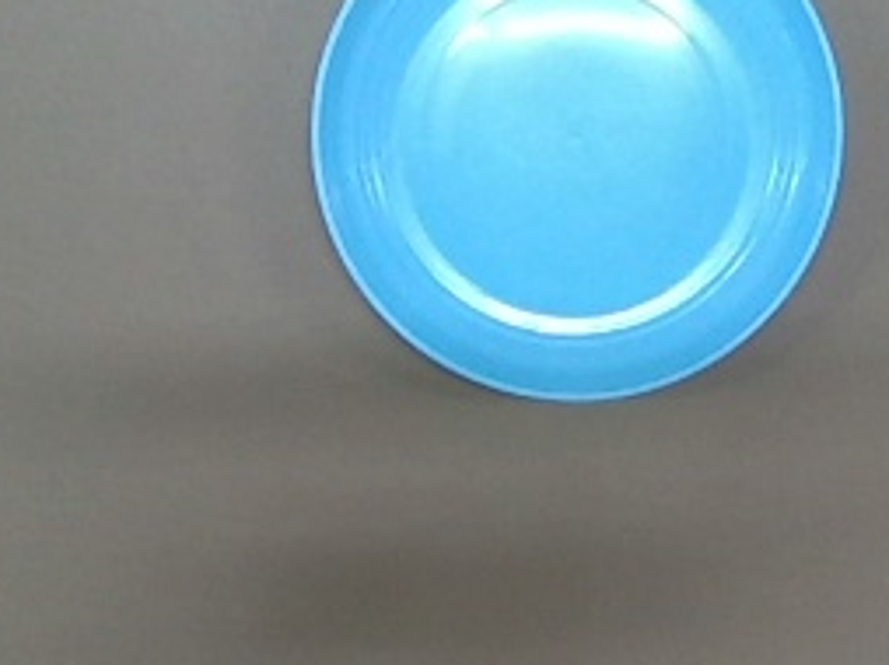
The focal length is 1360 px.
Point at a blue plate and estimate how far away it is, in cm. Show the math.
Position in the image: (575, 141)
Edges: (313, 131), (841, 131)
Size in pixels = 841 - 313 = 528 px
Physical size: about 19.8 cm
Depth = focal length * physical size / size in pixels = 1360 * 19.8 / 528 = 51.0 cm
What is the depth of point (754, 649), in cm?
57.4
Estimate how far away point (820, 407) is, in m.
0.555
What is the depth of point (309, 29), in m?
0.520
